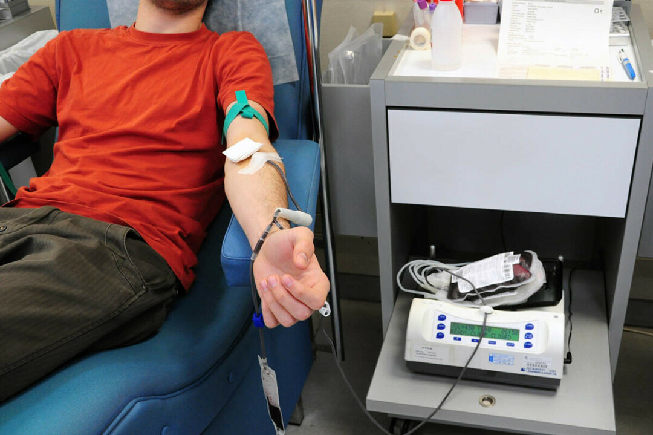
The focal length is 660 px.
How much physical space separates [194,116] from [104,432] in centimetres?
73

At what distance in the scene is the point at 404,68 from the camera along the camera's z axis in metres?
1.36

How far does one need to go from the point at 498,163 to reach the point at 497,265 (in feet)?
0.76

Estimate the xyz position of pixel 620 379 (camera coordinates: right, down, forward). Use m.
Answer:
(0.77, 0.43, 1.73)

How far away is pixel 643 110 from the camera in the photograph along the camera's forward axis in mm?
1170

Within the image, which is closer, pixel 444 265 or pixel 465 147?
pixel 465 147

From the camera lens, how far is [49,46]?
162 centimetres

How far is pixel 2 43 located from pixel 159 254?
1168 mm

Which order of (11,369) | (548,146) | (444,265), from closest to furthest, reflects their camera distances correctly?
(11,369)
(548,146)
(444,265)

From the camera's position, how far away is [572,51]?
4.22ft

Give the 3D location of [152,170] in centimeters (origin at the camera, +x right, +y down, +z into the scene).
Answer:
(-38, -10, 145)

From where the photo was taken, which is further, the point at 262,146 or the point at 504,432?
the point at 504,432

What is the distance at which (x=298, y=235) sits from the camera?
94 centimetres

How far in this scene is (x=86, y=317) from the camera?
1.09 metres

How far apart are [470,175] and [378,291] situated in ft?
2.78

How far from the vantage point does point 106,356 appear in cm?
113

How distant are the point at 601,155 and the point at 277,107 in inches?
29.4

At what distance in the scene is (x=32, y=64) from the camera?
1606 mm

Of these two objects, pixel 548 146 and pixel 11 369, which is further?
pixel 548 146

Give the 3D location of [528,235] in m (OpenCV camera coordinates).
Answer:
(0.59, 0.05, 1.91)

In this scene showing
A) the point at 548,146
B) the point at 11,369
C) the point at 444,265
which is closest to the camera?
the point at 11,369

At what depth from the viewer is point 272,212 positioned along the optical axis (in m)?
1.16

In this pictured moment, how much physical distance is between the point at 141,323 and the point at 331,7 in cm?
114
